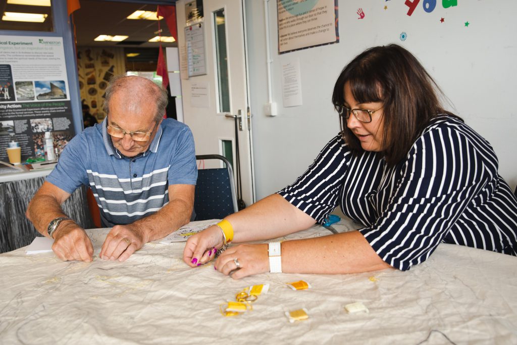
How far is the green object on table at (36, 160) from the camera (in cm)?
358.4
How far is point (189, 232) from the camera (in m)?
1.565
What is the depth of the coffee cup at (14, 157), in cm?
340.6
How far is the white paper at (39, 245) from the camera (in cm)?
145.1
